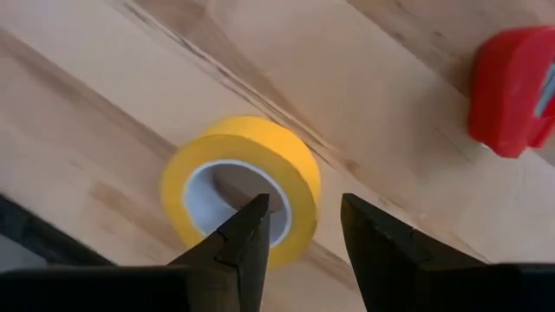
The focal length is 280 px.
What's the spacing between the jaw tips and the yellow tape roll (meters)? about 0.034 m
